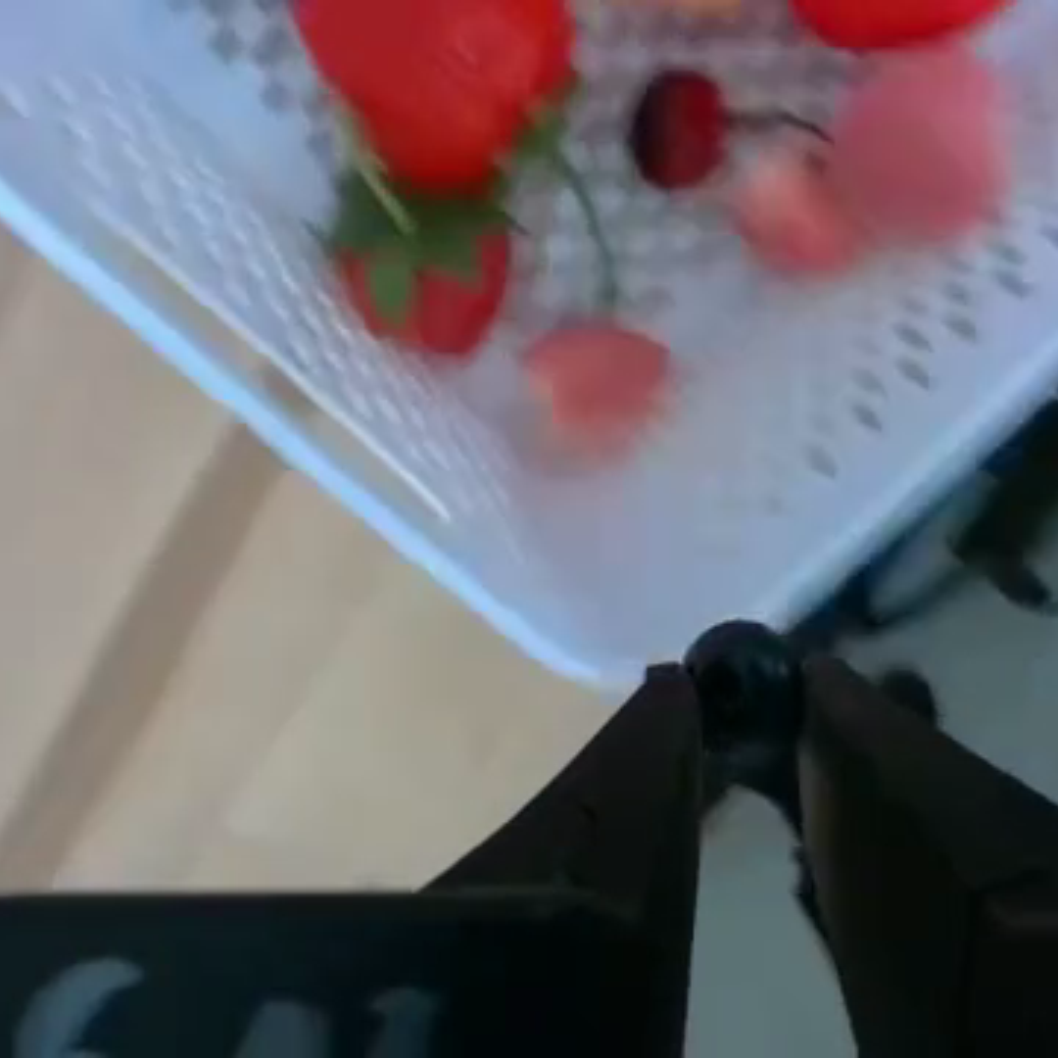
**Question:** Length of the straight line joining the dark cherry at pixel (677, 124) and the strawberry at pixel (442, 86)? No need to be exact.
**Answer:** Around 5 centimetres.

